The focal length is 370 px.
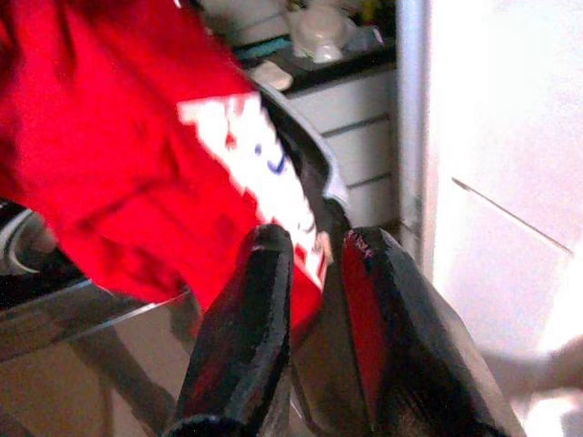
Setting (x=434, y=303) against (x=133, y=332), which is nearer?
(x=434, y=303)

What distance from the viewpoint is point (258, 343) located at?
58 millimetres

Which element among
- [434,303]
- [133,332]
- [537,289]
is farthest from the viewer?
[133,332]

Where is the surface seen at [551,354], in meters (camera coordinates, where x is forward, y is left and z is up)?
(0.286, -0.207, -0.110)

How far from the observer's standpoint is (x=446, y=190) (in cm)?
32.1

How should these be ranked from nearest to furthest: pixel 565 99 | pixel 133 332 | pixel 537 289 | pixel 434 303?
1. pixel 434 303
2. pixel 565 99
3. pixel 537 289
4. pixel 133 332

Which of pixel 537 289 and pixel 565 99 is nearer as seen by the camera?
pixel 565 99

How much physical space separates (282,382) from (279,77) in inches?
38.48

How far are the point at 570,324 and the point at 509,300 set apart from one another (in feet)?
0.157

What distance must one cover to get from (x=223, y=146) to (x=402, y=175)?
174 mm

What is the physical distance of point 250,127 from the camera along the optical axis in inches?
12.27

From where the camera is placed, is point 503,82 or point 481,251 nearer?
point 503,82

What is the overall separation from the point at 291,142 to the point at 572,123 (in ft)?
0.920

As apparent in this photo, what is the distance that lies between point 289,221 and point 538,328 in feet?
0.730

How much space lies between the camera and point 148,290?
12.69 inches

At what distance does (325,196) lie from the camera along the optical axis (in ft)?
1.278

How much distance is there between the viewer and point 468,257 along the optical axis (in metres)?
0.336

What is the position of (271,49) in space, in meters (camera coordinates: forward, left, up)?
(1.196, 0.057, 0.541)

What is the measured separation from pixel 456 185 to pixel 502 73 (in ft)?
0.341

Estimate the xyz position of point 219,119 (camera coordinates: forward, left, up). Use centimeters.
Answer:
(29.1, 5.5, 7.5)

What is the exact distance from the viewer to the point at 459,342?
0.060m

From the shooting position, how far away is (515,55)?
21.8 centimetres

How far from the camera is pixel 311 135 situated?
0.441 meters
